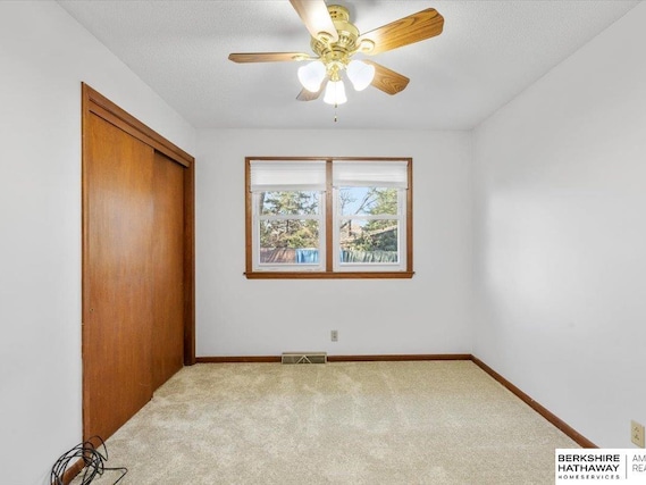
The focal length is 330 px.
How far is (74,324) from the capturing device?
6.34 feet

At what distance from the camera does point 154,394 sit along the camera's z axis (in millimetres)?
2947

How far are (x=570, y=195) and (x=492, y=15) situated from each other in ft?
4.16

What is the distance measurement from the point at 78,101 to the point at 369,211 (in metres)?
2.74

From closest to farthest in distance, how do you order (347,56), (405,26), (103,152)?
(405,26), (347,56), (103,152)

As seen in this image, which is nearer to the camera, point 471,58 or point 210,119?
point 471,58

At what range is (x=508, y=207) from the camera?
300 cm

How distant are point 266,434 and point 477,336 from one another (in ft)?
8.16

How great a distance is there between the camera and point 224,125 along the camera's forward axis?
12.0 feet

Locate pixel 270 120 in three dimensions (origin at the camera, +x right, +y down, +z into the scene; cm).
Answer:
(-54, -127, 348)

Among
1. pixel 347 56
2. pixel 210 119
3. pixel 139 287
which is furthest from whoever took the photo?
pixel 210 119

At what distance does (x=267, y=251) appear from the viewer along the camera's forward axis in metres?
3.84

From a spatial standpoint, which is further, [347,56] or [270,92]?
[270,92]

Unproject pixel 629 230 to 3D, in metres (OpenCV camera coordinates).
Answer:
(1.68, -0.07, 1.76)

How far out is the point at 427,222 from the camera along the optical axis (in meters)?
3.75

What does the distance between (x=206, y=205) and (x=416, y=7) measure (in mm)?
2804

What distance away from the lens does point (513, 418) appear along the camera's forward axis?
2.43m

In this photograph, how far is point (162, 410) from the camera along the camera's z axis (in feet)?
8.72

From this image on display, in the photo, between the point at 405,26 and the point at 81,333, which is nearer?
the point at 405,26

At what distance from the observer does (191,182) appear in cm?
364

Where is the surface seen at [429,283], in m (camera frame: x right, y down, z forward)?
(1.23, 0.47, 3.74)

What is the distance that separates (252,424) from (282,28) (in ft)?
8.66

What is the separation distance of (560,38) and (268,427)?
3.21m
